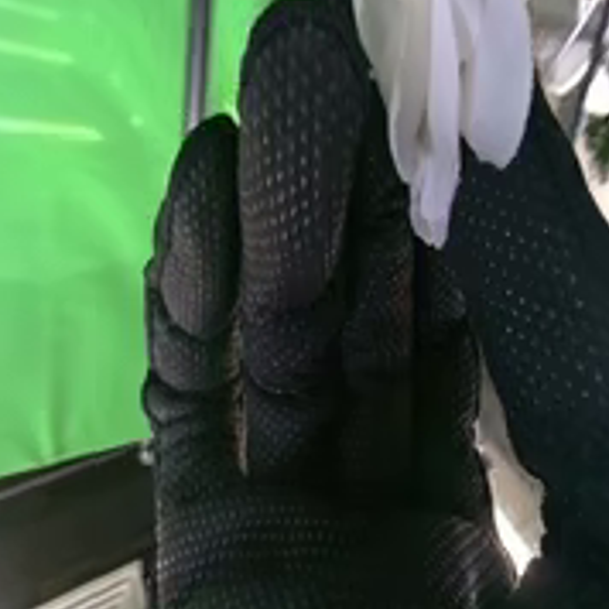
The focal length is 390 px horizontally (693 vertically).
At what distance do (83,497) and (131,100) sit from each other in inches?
81.67

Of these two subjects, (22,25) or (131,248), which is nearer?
(22,25)

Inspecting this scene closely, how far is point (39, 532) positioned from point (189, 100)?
8.869ft

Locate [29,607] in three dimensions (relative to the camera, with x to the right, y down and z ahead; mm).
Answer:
(-1529, 948, 2195)

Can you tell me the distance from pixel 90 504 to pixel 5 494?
1.584 ft

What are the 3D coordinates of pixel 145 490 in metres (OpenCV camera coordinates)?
(-1.092, 0.722, 2.696)

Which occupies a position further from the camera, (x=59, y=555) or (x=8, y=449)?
(x=59, y=555)

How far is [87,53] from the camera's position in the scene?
37.91 inches

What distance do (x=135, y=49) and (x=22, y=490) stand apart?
88.61 inches

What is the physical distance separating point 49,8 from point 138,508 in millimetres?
2143

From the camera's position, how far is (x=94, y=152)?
1038 mm

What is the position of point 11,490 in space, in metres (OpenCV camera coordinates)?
(-1.830, 0.657, 2.473)

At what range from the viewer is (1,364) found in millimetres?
1064

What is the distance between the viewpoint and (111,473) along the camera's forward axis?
2.69 m

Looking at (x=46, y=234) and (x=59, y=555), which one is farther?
(x=59, y=555)

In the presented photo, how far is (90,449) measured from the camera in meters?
1.29

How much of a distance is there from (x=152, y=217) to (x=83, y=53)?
0.30 meters

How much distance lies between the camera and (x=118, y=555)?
2.45 metres

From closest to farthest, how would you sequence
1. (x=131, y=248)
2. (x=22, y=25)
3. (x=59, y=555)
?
(x=22, y=25), (x=131, y=248), (x=59, y=555)

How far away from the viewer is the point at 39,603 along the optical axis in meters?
2.21

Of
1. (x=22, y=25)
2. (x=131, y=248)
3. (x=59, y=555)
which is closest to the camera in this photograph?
(x=22, y=25)

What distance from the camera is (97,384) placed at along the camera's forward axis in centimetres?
123.6

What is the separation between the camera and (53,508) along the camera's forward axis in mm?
2486
